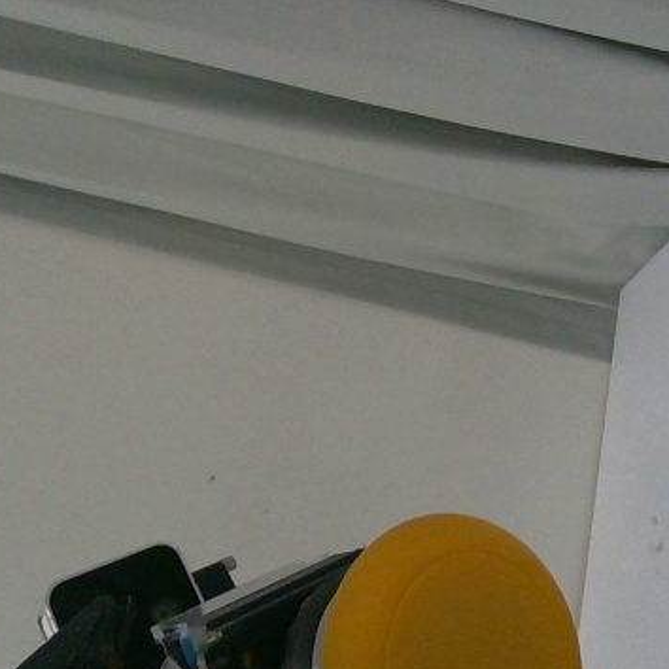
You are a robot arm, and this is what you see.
<question>Camera-to-yellow cap seen at x=448, y=643 range? [centimeters] No need to be exact. Reply in plain English.</question>
<answer>It's roughly 8 cm from the lens.</answer>
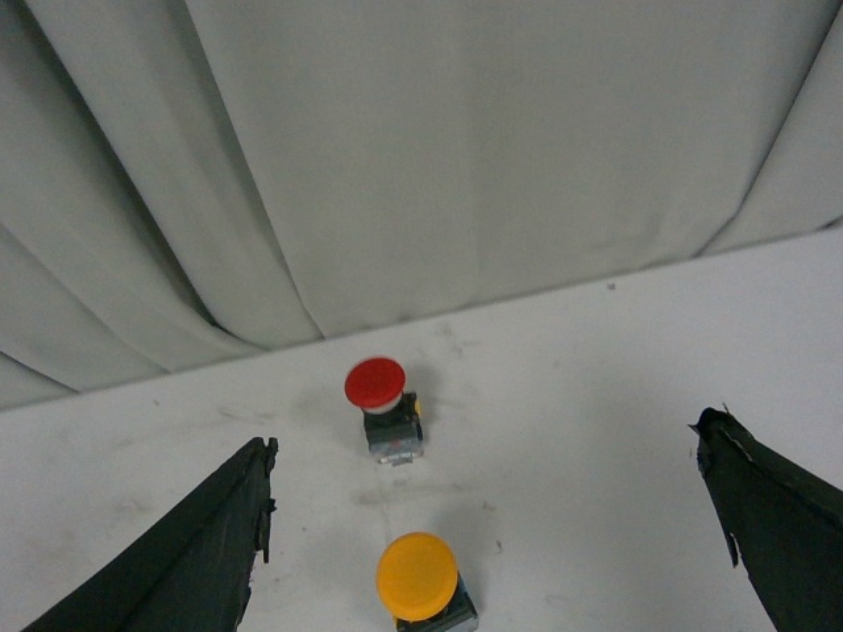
<question>Camera-to-red-capped button range? [centimeters] No need to be exact. Reply in plain English.</question>
<answer>It's roughly 32 cm from the lens.</answer>
